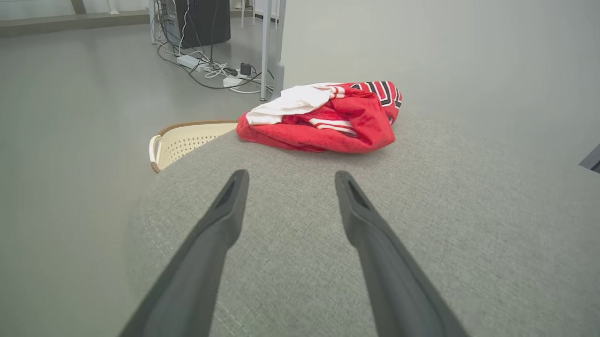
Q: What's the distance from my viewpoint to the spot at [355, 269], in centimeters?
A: 16.8
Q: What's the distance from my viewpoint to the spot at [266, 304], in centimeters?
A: 14.8
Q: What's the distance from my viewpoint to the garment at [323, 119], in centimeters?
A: 26.4
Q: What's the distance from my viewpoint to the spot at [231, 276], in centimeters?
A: 16.0
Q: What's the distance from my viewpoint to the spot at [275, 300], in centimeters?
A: 15.0
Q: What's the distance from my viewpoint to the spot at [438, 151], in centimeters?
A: 29.4
